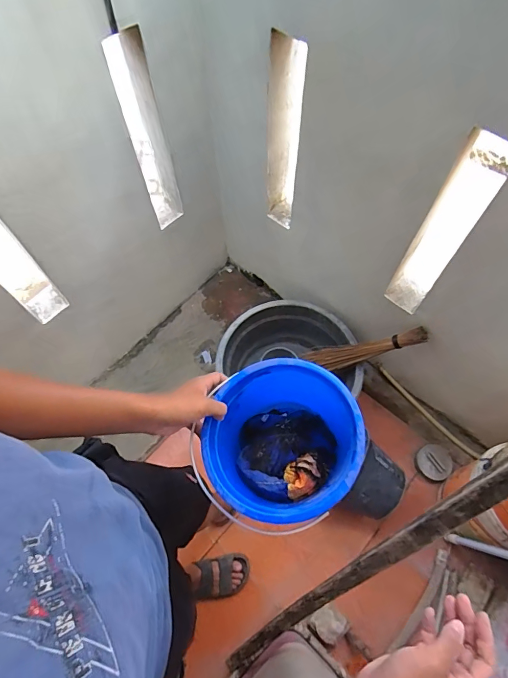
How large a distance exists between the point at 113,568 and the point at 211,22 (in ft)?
4.30

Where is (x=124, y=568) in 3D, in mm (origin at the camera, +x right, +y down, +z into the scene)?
(-113, 200, 353)

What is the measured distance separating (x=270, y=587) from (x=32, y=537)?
1415 millimetres

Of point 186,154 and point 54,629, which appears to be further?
point 186,154

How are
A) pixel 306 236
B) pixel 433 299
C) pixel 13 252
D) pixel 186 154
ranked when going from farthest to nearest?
pixel 13 252, pixel 306 236, pixel 186 154, pixel 433 299

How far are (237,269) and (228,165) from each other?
62.4 centimetres

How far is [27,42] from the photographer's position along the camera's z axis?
2.426 feet

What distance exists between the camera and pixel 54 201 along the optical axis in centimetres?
102.2

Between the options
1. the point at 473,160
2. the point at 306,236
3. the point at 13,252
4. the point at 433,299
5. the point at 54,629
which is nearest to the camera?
the point at 54,629

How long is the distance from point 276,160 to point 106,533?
127.7cm

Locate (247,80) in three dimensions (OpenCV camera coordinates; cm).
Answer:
(-2.1, -77.5, 121.3)

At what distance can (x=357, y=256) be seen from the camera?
1.36 m

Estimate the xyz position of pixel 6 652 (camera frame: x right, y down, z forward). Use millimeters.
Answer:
(-119, 151, 195)

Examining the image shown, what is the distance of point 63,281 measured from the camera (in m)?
1.26

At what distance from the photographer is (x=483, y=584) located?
4.443 ft

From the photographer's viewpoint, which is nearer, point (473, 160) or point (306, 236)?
point (306, 236)

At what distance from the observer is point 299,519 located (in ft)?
1.78

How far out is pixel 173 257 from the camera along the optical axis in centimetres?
164.1

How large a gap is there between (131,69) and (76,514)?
1166 mm

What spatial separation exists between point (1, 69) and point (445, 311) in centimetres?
122.3

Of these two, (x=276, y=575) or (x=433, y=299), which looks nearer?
(x=433, y=299)

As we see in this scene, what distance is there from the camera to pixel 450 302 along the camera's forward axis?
1187 mm

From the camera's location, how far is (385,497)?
1.30 metres
